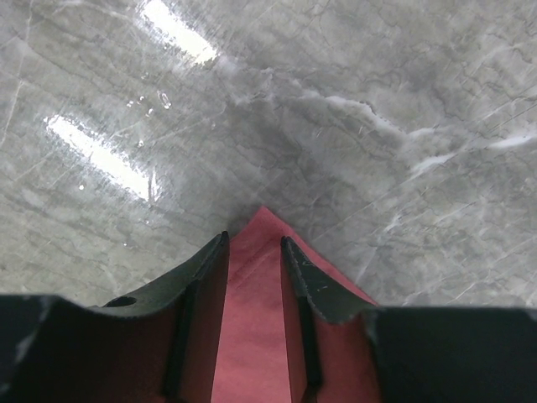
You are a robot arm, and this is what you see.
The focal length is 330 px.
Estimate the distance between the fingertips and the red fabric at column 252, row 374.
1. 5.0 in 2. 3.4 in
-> 2
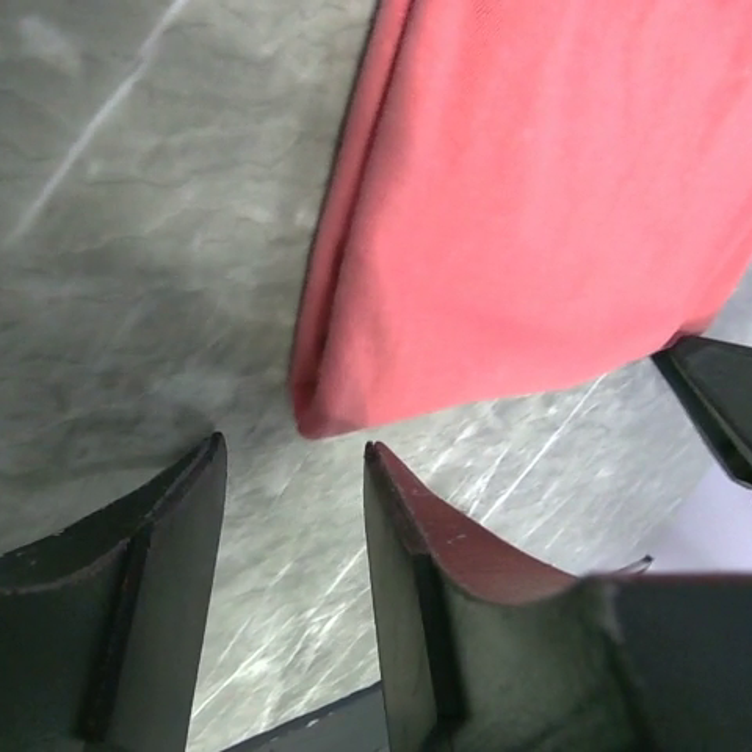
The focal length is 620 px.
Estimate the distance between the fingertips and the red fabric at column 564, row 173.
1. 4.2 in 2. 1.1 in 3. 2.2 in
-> 1
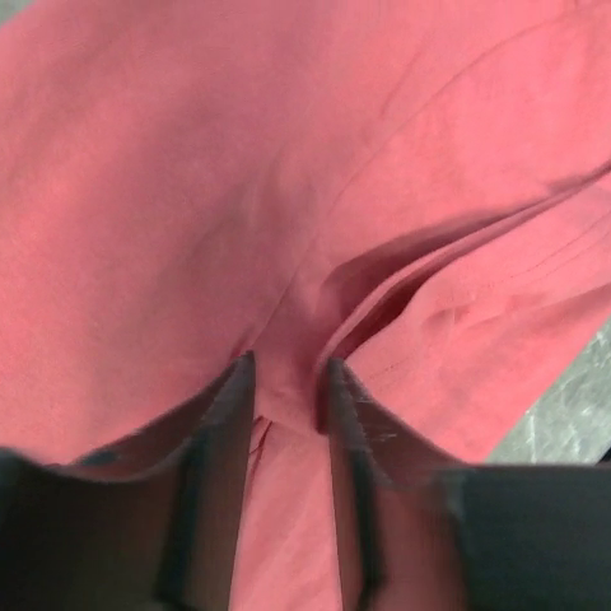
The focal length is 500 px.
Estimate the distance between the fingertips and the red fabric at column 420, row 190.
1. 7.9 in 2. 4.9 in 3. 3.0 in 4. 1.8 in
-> 3
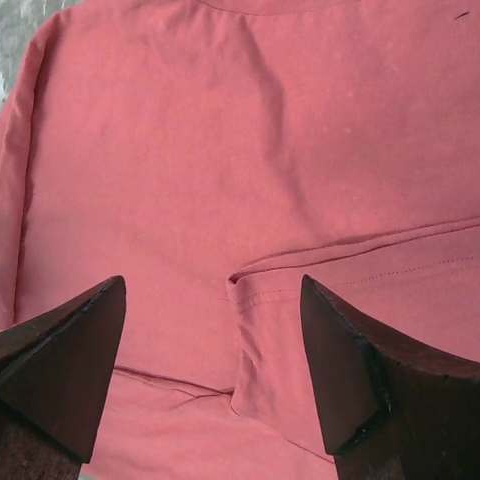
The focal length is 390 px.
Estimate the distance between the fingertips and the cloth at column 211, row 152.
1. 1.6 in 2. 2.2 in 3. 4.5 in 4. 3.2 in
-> 3
